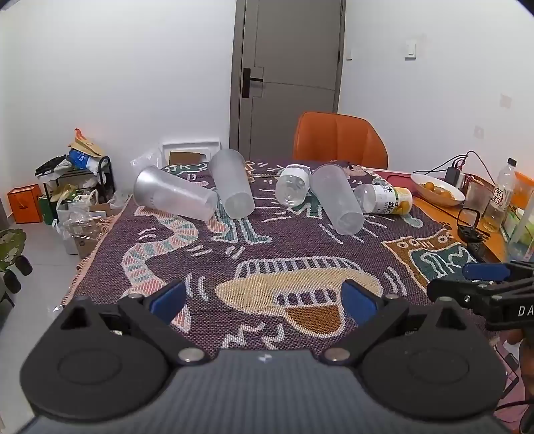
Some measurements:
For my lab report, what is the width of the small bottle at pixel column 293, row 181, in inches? 2.5 in
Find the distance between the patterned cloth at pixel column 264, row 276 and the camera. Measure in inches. 12.9 in
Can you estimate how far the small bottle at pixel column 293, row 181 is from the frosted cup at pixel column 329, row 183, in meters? 0.070 m
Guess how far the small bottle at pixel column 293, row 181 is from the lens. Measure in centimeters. 48.5 cm
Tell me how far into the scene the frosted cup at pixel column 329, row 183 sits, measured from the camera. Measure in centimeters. 46.6 cm
